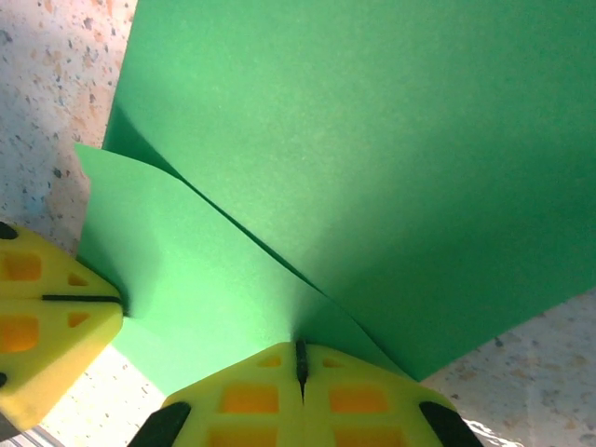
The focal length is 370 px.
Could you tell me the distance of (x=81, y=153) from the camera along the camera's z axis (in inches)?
3.92

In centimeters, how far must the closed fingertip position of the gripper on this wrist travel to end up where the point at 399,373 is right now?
2.4

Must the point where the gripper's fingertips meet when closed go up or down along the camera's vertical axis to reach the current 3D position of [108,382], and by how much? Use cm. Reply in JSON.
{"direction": "down", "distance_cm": 3.1}

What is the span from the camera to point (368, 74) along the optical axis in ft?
0.20

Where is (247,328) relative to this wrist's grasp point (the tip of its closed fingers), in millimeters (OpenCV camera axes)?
(-15, -8, 5)

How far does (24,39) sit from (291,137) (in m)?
0.08

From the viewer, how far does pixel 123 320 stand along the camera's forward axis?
12.0cm

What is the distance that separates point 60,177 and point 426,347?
0.11m

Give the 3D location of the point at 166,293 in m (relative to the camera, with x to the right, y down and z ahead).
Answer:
(-0.039, 0.019, 0.106)

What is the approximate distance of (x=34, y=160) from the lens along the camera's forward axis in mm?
112

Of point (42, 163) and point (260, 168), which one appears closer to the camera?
point (260, 168)

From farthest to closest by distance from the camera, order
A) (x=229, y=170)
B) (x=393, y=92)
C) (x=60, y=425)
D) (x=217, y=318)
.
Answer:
(x=60, y=425) → (x=217, y=318) → (x=229, y=170) → (x=393, y=92)

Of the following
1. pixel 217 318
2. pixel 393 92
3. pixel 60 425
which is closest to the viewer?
pixel 393 92

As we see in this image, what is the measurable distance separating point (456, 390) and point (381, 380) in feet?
0.07

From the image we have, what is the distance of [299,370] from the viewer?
0.242ft

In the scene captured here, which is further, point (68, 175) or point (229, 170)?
point (68, 175)

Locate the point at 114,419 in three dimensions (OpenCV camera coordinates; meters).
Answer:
(-0.086, 0.089, 0.167)

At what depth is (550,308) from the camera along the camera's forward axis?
0.204 ft

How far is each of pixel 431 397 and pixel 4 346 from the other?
10.3cm

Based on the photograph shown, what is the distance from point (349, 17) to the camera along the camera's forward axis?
0.06 m

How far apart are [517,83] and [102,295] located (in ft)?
0.39

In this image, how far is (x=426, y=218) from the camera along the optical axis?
2.57 inches

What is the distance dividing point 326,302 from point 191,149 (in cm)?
4.6

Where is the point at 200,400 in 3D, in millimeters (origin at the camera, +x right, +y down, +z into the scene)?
(-17, 30, 63)

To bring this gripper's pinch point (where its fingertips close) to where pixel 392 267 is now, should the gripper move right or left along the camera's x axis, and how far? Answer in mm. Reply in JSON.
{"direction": "right", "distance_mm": 17}

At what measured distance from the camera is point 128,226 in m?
0.10

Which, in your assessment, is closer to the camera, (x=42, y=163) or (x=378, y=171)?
(x=378, y=171)
